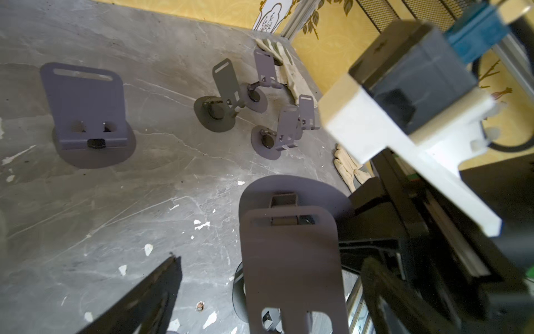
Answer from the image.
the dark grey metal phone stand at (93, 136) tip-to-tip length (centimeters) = 12
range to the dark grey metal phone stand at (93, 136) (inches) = 8
